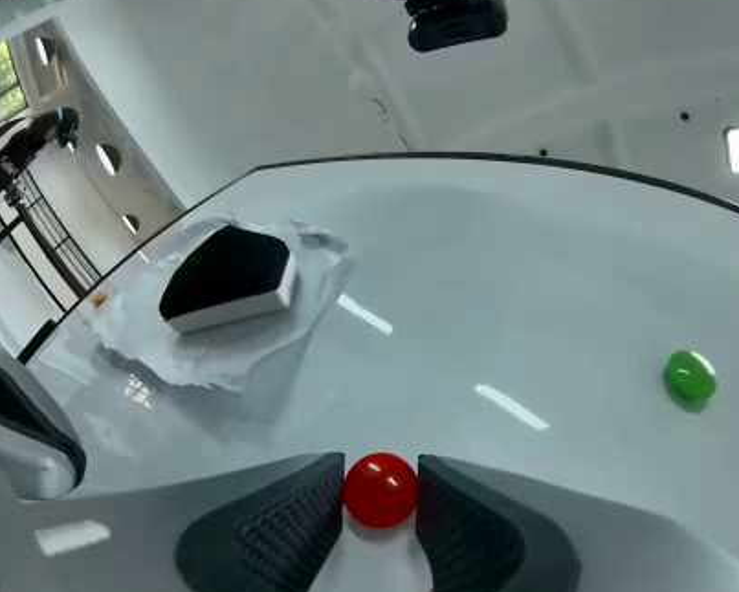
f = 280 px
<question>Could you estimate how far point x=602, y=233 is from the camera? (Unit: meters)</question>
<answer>roughly 0.185m</answer>
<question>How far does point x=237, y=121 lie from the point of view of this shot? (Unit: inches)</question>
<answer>roughly 84.6in</answer>
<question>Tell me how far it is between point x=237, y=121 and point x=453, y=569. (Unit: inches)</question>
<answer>roughly 114.7in</answer>
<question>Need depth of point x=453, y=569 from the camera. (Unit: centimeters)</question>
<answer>roughly 6.0cm</answer>
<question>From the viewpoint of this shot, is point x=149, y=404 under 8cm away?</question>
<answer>nope</answer>
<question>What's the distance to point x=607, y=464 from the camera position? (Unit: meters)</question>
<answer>roughly 0.080m</answer>
